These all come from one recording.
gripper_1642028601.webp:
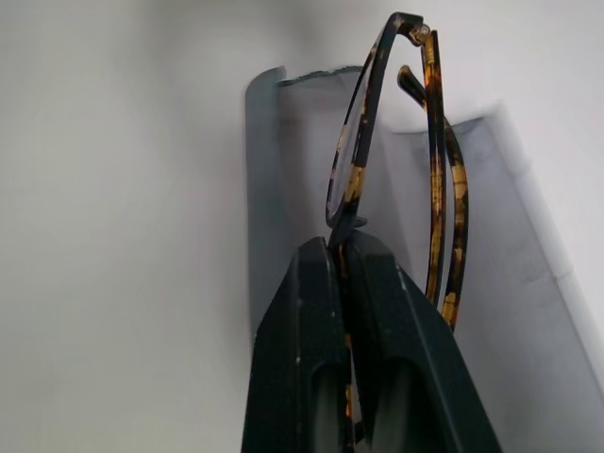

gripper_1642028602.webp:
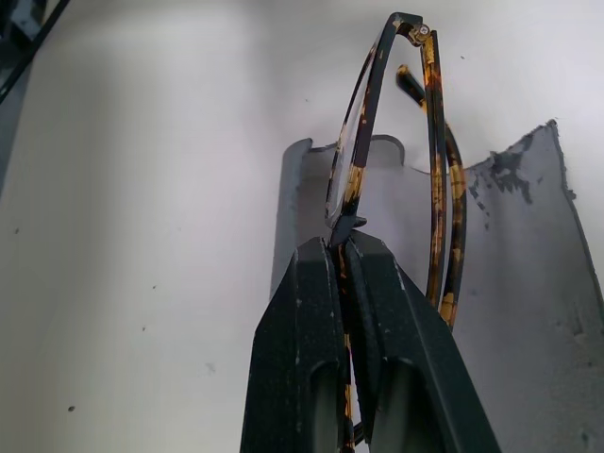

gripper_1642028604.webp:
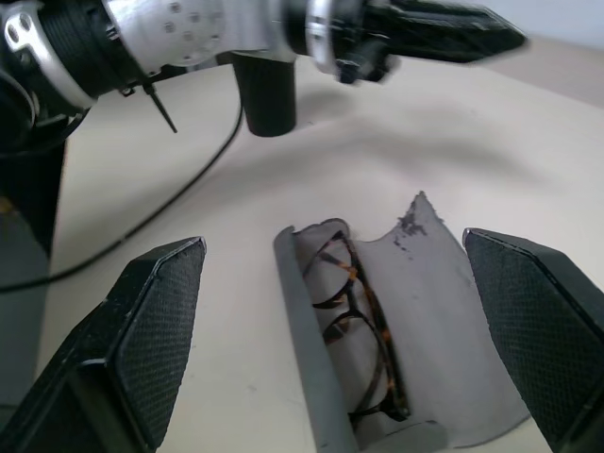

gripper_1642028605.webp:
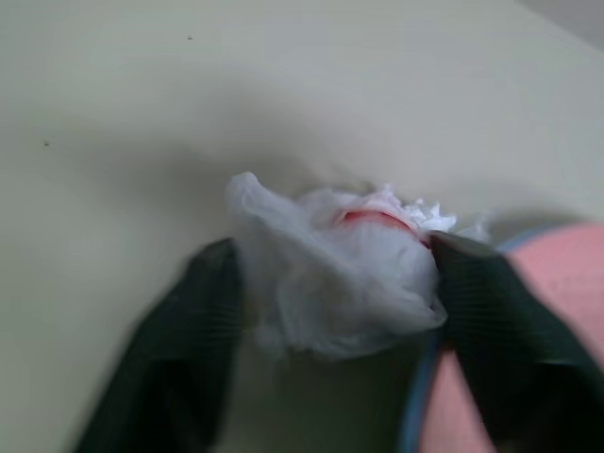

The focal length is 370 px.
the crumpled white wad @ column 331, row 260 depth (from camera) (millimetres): 80
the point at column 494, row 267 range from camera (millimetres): 73
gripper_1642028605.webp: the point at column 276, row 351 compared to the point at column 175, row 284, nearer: point at column 175, row 284
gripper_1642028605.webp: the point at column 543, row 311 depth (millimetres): 66
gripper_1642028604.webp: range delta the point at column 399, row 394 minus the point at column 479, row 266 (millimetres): 107
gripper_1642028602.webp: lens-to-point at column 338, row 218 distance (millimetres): 87
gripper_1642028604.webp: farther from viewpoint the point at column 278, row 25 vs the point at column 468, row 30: point at column 278, row 25
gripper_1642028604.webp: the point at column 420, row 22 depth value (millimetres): 213
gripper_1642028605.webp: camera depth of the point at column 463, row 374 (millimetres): 75
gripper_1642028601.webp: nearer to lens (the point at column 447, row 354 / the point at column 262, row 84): point at column 447, row 354
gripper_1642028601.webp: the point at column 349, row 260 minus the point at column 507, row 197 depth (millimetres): -110
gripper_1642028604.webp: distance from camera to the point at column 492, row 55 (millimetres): 217
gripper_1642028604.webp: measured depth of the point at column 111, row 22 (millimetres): 221
